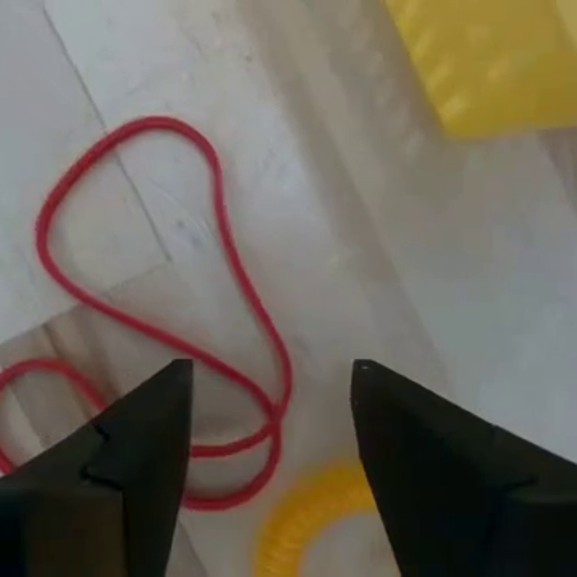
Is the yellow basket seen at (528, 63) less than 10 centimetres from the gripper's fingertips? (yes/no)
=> Yes
